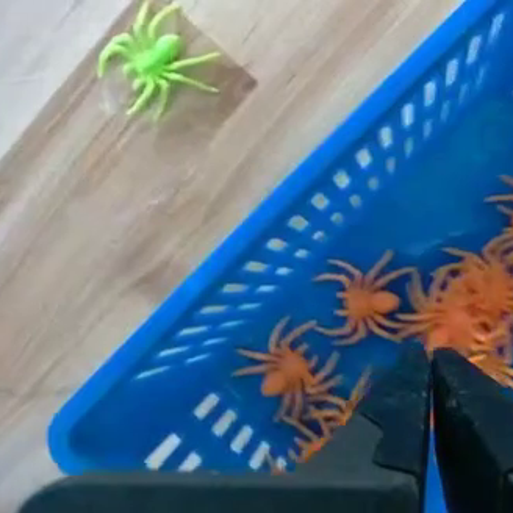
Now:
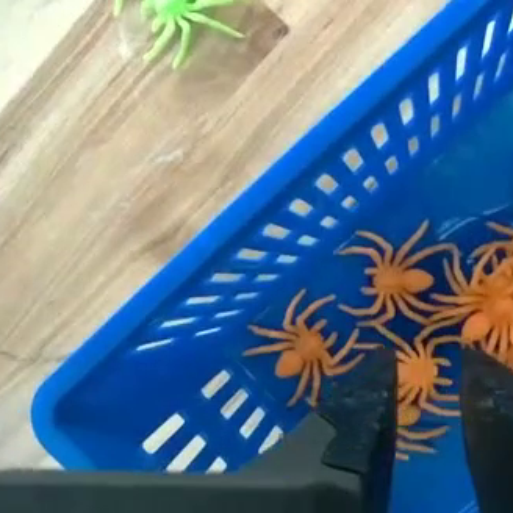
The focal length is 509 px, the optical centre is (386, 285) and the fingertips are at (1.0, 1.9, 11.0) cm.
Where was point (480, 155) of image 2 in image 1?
[431, 188]
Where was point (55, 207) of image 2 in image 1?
[48, 251]
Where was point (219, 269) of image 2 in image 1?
[208, 302]
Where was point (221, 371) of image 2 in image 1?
[209, 394]
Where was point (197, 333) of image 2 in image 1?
[189, 360]
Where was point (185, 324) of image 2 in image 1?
[179, 352]
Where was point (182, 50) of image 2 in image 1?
[161, 106]
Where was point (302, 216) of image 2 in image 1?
[278, 251]
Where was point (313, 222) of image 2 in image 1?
[288, 255]
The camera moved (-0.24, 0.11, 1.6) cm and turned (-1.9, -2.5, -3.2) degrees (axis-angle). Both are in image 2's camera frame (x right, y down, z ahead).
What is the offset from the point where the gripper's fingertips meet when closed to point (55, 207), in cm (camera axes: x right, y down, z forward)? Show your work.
Match in image 1: (48, 251)
Lens distortion: small
Corrected for the turn = (48, 251) rotated by (1.9, 2.5, 3.2) degrees = (81, 217)
Parallax in x = 81 - 55 = 26 px
Pixels from centre = 81 - 386 = -305 px
Depth = (focal length * move right - pixels from centre * move ahead) / parallax = (509 * (-0.24) - (-305) * 1.6) / 26 = (-122.16 - (-488)) / 26 = 365.84 / 26 = 14.1 cm
Right of the camera = (x - centre x) * depth / focal length = (55 - 386) * 14.1 / 509 = -9.2 cm
Down from the camera = (y - centre y) * depth / focal length = (207 - 285) * 14.1 / 509 = -2.2 cm
Offset = (right, down, depth) - fingertips = (-9.2, -2.2, 14.1) - (1.0, 1.9, 11.0) = (-10.2, -4.1, 3.1) cm
Between the fingers? no
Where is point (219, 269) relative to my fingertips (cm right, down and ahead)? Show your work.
Match in image 1: (208, 302)
Lens distortion: small
Corrected for the turn = (208, 302) rotated by (1.9, 2.5, 3.2) degrees = (232, 276)
Parallax in x = 232 - 219 = 13 px
Pixels from centre = 232 - 386 = -154 px
Depth = (focal length * move right - pixels from centre * move ahead) / parallax = (509 * (-0.24) - (-154) * 1.6) / 13 = (-122.16 - (-246.4)) / 13 = 124.24 / 13 = 9.6 cm
Right of the camera = (x - centre x) * depth / focal length = (219 - 386) * 9.6 / 509 = -3.1 cm
Down from the camera = (y - centre y) * depth / focal length = (269 - 285) * 9.6 / 509 = -0.3 cm
Offset = (right, down, depth) - fingertips = (-3.1, -0.3, 9.6) - (1.0, 1.9, 11.0) = (-4.1, -2.2, -1.4) cm
Between the fingers? no
